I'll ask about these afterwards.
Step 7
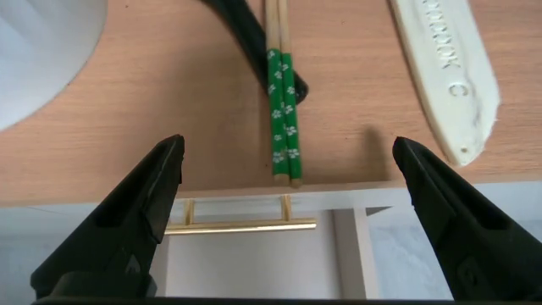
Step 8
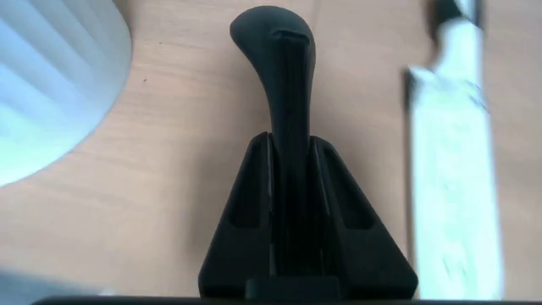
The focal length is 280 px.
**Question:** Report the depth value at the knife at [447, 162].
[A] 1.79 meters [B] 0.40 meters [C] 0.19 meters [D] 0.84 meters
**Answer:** [C] 0.19 meters

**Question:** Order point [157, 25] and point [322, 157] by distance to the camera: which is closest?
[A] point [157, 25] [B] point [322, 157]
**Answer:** [B] point [322, 157]

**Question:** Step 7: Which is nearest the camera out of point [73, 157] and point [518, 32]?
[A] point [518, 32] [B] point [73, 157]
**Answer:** [B] point [73, 157]

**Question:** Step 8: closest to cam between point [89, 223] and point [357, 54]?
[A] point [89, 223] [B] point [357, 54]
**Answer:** [A] point [89, 223]

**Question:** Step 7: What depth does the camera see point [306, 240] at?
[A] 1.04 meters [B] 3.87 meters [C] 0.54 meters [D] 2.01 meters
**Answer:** [C] 0.54 meters

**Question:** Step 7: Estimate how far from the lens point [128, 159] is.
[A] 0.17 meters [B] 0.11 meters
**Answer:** [A] 0.17 meters

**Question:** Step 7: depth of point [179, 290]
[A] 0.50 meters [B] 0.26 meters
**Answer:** [A] 0.50 meters

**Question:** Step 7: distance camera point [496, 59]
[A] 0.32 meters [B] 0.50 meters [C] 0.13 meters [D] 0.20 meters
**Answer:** [D] 0.20 meters

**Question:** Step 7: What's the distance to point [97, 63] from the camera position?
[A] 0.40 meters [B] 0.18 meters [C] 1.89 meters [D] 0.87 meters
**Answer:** [B] 0.18 meters

